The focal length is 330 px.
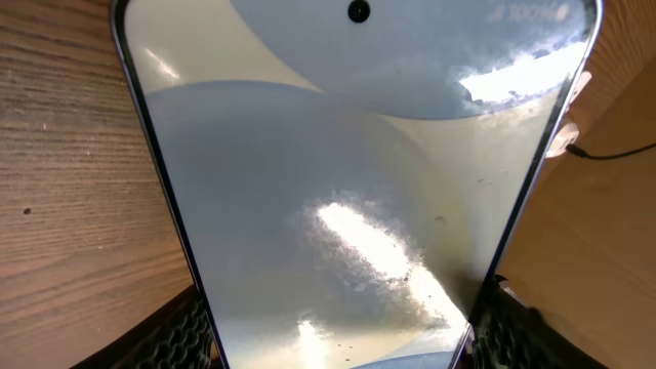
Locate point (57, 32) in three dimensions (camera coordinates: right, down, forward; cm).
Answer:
(-9.8, -5.5, 11.9)

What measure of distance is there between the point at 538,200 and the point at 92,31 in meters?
0.927

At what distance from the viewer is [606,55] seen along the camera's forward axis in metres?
0.480

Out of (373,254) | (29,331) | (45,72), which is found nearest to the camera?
(373,254)

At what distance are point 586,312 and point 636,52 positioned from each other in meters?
0.560

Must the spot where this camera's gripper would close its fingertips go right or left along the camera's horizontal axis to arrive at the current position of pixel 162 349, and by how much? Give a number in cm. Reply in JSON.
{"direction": "left", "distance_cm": 3.3}

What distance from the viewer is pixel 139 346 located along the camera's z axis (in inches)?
2.52

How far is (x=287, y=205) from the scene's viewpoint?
0.076m

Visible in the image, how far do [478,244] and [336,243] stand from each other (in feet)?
0.113

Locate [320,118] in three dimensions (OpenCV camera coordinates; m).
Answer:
(-0.002, -0.013, 0.066)

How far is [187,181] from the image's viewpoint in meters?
0.072

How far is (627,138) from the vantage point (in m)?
0.690

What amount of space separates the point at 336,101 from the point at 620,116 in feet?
2.918

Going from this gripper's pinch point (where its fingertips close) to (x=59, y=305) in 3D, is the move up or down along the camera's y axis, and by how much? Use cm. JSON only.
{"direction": "down", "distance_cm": 3.9}

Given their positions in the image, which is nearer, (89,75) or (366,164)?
(366,164)

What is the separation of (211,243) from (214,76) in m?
0.040

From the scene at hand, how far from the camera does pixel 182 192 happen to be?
2.90 inches

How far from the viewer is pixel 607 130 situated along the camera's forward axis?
0.713 meters

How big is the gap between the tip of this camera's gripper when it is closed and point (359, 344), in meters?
0.019

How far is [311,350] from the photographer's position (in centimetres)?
10.3

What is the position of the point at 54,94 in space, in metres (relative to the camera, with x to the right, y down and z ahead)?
(-0.108, -0.036, 0.130)

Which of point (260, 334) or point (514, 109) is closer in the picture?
point (514, 109)

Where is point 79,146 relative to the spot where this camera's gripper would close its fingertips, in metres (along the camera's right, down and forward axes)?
(-0.110, -0.051, 0.052)

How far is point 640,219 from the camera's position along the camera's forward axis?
2.244ft

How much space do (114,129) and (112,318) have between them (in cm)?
15.2

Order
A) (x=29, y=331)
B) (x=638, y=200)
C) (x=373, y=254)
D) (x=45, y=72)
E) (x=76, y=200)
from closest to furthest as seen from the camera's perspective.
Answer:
(x=373, y=254) → (x=45, y=72) → (x=76, y=200) → (x=29, y=331) → (x=638, y=200)

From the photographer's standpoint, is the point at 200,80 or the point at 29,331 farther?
the point at 29,331
